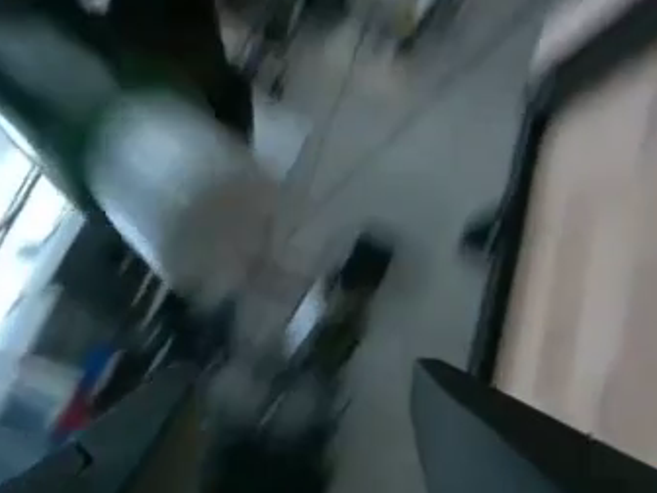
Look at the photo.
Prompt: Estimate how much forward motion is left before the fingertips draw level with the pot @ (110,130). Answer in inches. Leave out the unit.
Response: 3.0

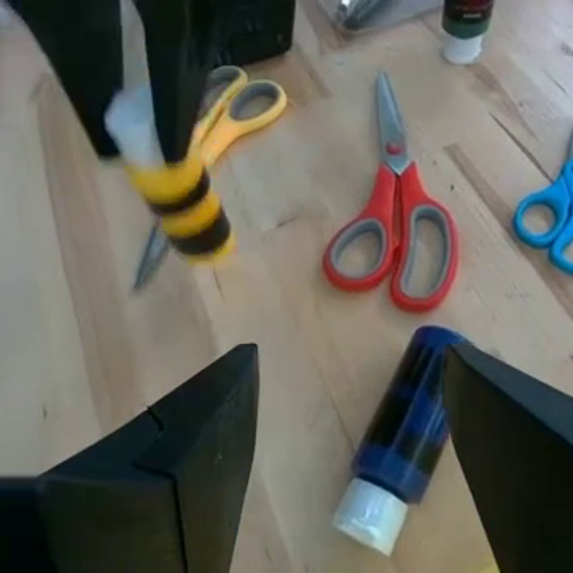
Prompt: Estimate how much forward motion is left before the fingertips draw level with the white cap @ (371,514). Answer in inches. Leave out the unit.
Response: 2.6

